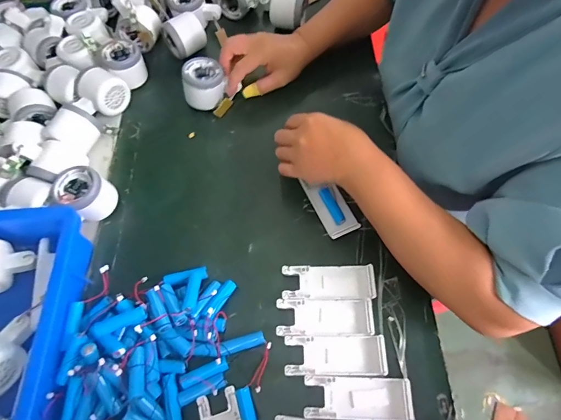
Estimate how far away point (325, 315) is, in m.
0.385
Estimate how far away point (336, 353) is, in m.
0.367
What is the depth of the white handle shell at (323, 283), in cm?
40.6
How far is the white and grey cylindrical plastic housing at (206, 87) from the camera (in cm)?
52.4
